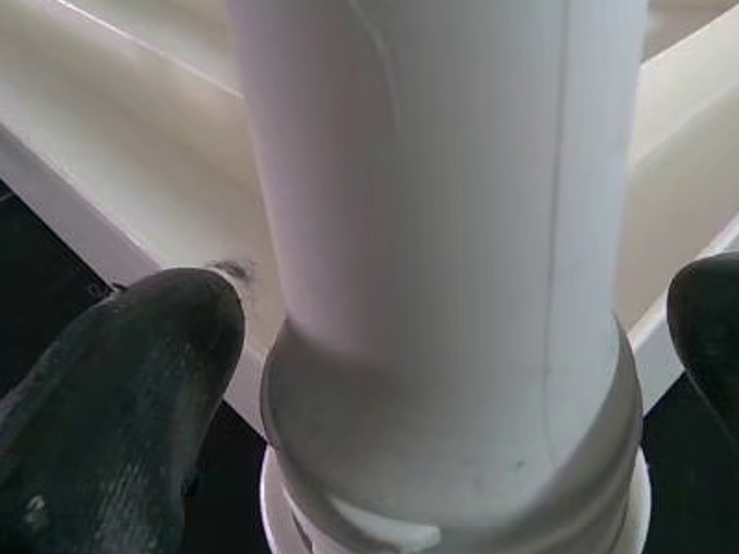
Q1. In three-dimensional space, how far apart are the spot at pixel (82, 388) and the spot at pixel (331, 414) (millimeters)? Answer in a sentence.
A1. The straight-line distance between the spot at pixel (82, 388) and the spot at pixel (331, 414) is 25 millimeters.

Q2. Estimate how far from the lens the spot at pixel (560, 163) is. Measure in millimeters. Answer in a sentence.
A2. The depth of the spot at pixel (560, 163) is 62 millimeters.

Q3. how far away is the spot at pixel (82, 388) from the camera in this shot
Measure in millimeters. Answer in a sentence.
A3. The distance from the camera to the spot at pixel (82, 388) comes out to 69 millimeters.

